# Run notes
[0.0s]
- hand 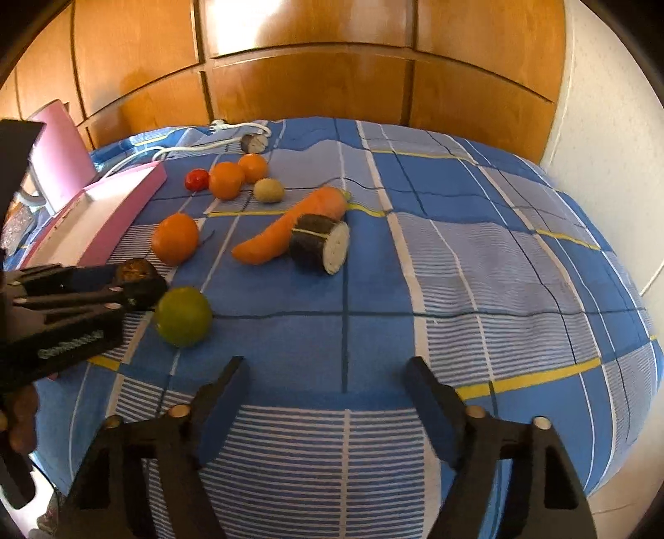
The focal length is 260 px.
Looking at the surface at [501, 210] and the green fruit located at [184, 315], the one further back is the surface at [501, 210].
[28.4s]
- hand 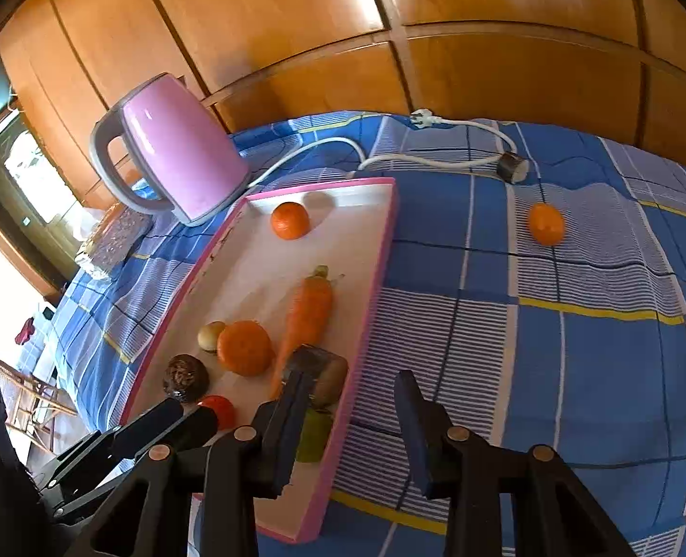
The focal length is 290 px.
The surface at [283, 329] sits 22 centimetres from the camera.
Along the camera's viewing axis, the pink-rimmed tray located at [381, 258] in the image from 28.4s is 21 centimetres out.
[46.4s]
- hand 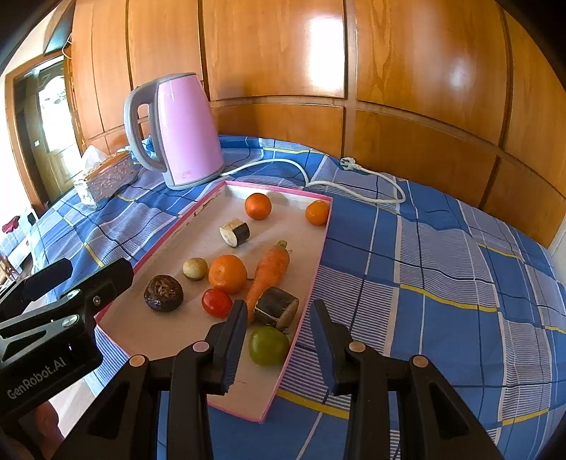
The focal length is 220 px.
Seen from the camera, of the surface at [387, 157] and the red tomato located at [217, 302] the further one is the surface at [387, 157].
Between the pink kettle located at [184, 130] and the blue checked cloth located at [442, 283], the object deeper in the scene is the pink kettle.
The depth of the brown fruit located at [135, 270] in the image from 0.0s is 14 centimetres.
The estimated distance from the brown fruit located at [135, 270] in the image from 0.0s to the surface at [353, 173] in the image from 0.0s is 22 centimetres.
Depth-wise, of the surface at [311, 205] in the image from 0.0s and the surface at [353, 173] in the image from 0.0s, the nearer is the surface at [311, 205] in the image from 0.0s.
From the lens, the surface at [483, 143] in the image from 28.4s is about 30 centimetres away.
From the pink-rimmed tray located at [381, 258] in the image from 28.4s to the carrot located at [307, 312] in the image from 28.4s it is 7 centimetres.
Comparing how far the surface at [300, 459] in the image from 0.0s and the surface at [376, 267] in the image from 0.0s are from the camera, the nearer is the surface at [300, 459] in the image from 0.0s.
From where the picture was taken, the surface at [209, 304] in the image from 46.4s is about 19 centimetres away.
